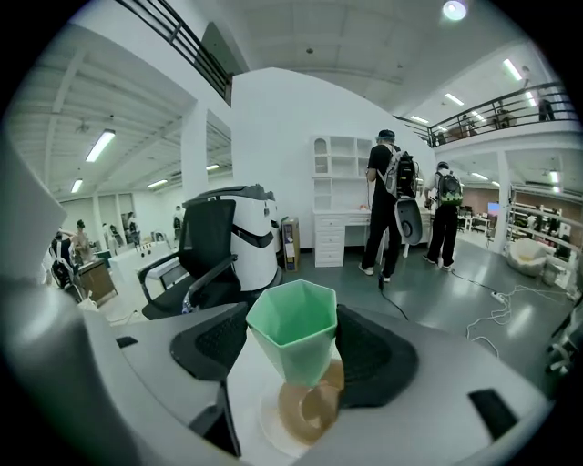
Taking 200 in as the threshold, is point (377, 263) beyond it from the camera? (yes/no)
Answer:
no
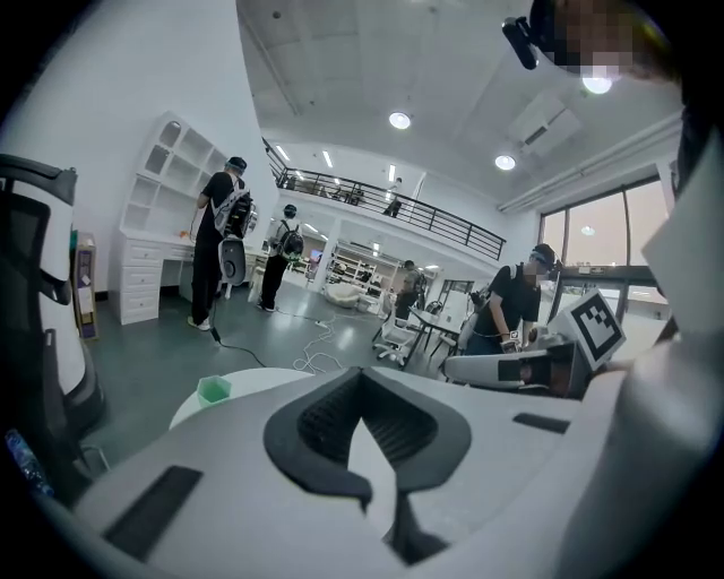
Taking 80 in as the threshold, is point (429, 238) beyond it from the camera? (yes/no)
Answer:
yes
